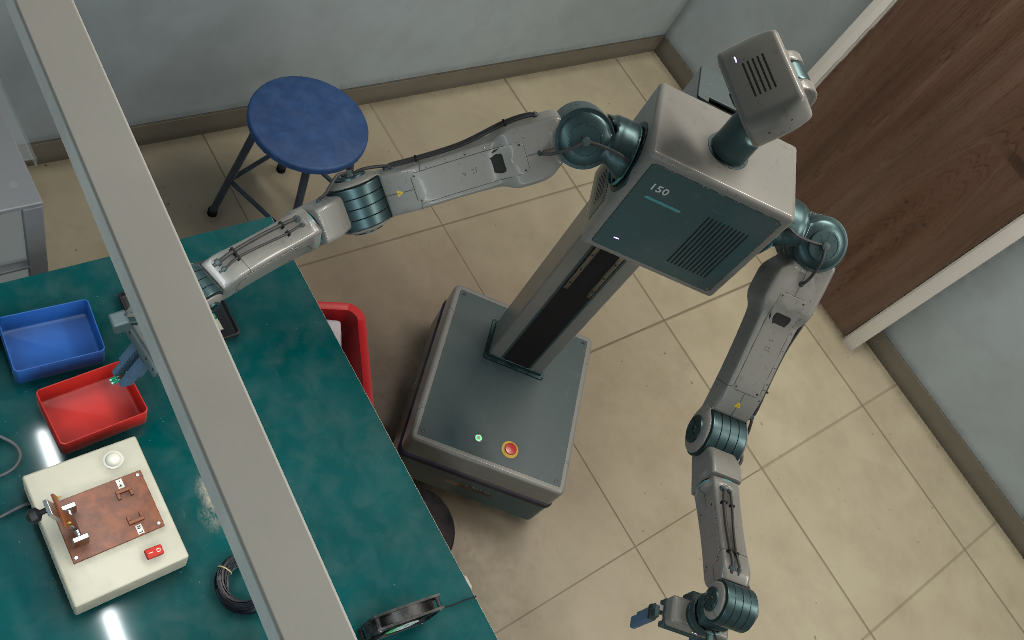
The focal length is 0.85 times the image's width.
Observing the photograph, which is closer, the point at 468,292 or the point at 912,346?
the point at 468,292

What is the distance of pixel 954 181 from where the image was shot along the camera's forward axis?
9.486ft

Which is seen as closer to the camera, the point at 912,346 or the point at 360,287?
the point at 360,287

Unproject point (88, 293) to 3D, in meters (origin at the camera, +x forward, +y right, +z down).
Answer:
(1.576, -0.759, -0.047)

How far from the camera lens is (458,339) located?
2.421m

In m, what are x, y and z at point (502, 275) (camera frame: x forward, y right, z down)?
(2.926, -0.032, -0.148)

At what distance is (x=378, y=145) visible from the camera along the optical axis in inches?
118.03

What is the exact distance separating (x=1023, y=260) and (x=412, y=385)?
6.697 ft

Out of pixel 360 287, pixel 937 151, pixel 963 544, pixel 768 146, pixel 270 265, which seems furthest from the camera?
pixel 963 544

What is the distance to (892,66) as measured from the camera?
294.0cm

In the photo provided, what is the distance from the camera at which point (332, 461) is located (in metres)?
1.595

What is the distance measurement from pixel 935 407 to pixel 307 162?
2467 millimetres

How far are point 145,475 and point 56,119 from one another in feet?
2.542

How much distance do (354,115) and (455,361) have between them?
28.50 inches

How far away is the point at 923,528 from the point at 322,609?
9.718 feet

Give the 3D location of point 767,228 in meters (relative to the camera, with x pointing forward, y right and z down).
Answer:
(1.538, 0.447, -0.160)

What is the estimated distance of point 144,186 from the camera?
75.4cm

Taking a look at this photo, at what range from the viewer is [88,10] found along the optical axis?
213.5cm

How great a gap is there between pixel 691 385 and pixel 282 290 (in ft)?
5.532

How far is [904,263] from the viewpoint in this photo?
311.9cm

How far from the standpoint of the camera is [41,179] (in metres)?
2.468

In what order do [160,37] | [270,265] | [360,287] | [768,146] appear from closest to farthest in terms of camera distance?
[270,265], [768,146], [160,37], [360,287]

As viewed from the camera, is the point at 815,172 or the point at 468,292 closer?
the point at 468,292
